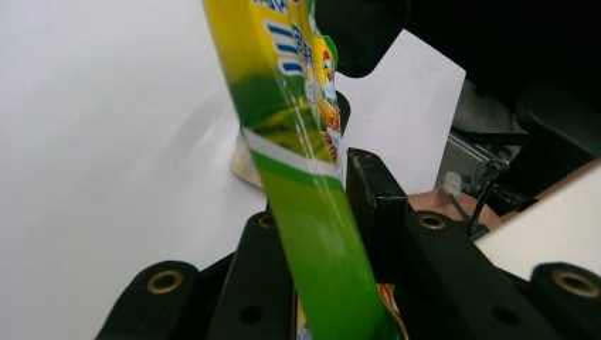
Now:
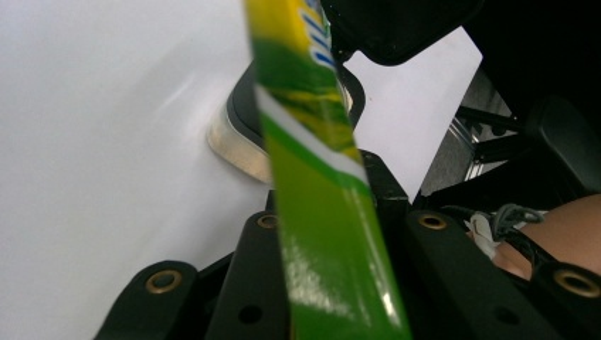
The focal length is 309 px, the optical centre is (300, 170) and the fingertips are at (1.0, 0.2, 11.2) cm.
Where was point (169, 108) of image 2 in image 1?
[200, 148]
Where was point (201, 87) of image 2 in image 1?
[222, 131]
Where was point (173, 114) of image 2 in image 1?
[203, 153]
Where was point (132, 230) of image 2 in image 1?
[177, 249]
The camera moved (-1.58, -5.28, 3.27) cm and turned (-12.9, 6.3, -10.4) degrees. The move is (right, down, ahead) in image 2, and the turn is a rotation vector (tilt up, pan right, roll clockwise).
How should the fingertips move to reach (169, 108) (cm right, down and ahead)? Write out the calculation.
Match in image 1: (200, 148)
Lens distortion: small
Without the rotation = (200, 148) rotated by (12.9, -6.3, 10.4) degrees = (168, 50)
Shift in y = 50 - 108 = -58 px
Pixels from centre = 50 - 170 = -120 px
Depth = (focal length * move down - pixels from centre * move ahead) / shift = (309 * (-5.28) - (-120) * 3.27) / (-58) = (-1631.52 - (-392.4)) / (-58) = -1239.12 / (-58) = 21.4 cm
Right of the camera = (x - centre x) * depth / focal length = (169 - 300) * 21.4 / 309 = -9.1 cm
Down from the camera = (y - centre y) * depth / focal length = (108 - 170) * 21.4 / 309 = -4.3 cm
Offset = (right, down, depth) - fingertips = (-9.1, -4.3, 21.4) - (1.0, 0.2, 11.2) = (-10.1, -4.5, 10.2) cm
Between the fingers? no
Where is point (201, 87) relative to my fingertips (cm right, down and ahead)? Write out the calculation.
Match in image 1: (222, 131)
Lens distortion: small
Without the rotation = (222, 131) rotated by (12.9, -6.3, 10.4) degrees = (194, 36)
Shift in y = 36 - 87 = -51 px
Pixels from centre = 36 - 170 = -134 px
Depth = (focal length * move down - pixels from centre * move ahead) / shift = (309 * (-5.28) - (-134) * 3.27) / (-51) = (-1631.52 - (-438.18)) / (-51) = -1193.34 / (-51) = 23.4 cm
Right of the camera = (x - centre x) * depth / focal length = (201 - 300) * 23.4 / 309 = -7.5 cm
Down from the camera = (y - centre y) * depth / focal length = (87 - 170) * 23.4 / 309 = -6.3 cm
Offset = (right, down, depth) - fingertips = (-7.5, -6.3, 23.4) - (1.0, 0.2, 11.2) = (-8.5, -6.5, 12.2) cm
Between the fingers? no
